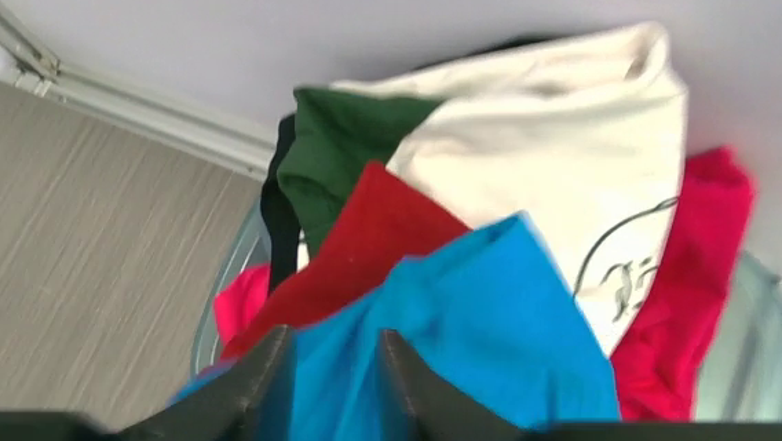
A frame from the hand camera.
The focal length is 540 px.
Measured sideways from the fingers, the position of the magenta t-shirt at (x=700, y=280) is twenty-two centimetres to the right.
From the fingertips, the distance to the red t-shirt at (x=362, y=245) comes to fifteen centimetres.
The approach depth from the fingertips to the dark green t-shirt at (x=342, y=128) is about twenty centimetres.
